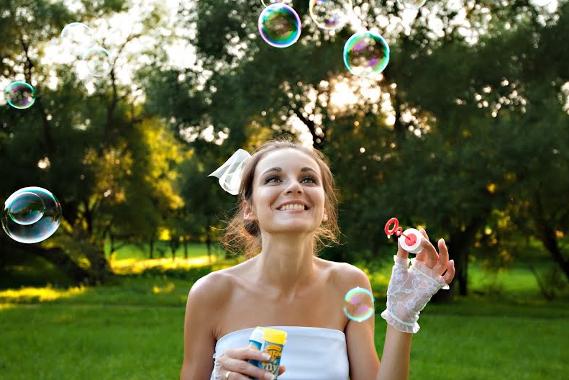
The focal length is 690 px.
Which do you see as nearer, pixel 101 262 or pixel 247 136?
pixel 247 136

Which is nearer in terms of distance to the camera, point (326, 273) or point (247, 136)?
point (326, 273)

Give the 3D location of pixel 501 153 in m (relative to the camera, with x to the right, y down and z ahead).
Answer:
(4.64, -0.78, 14.55)

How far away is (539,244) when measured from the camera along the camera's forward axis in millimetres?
26663

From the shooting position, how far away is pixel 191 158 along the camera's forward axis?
74.6 feet

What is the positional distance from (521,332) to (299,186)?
10.8 m

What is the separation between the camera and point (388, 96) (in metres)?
16.9

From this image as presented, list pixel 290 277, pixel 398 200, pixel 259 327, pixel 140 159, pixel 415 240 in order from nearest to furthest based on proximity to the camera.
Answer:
pixel 259 327 < pixel 415 240 < pixel 290 277 < pixel 398 200 < pixel 140 159

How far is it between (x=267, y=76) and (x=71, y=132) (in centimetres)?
1027

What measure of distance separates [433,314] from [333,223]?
12.4 meters

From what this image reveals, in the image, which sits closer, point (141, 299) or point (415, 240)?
point (415, 240)

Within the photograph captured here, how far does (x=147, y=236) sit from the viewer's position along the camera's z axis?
2774 centimetres

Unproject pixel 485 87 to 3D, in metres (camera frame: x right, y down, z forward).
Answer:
(4.86, -2.48, 16.51)

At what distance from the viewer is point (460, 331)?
12.3m

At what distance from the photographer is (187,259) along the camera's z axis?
45.0m

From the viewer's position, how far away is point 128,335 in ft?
36.1

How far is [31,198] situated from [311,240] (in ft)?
10.4

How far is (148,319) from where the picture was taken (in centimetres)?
1298

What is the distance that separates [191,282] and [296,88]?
11319 millimetres

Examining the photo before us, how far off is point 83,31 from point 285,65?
871cm

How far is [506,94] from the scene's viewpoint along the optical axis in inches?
649

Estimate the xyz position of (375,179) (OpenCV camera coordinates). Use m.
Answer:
(2.17, -0.25, 16.26)

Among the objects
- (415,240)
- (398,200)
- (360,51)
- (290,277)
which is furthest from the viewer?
(398,200)
